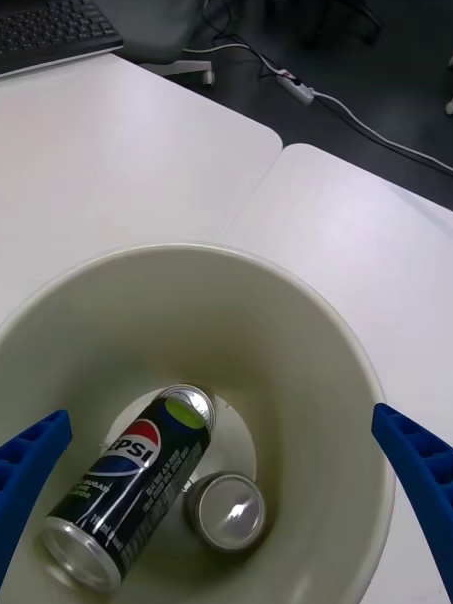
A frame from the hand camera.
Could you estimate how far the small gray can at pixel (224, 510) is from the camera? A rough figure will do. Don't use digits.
Twenty-seven centimetres.
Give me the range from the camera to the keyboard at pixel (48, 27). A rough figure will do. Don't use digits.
Sixty-four centimetres.
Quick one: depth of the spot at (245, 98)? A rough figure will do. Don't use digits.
One hundred ninety-one centimetres.
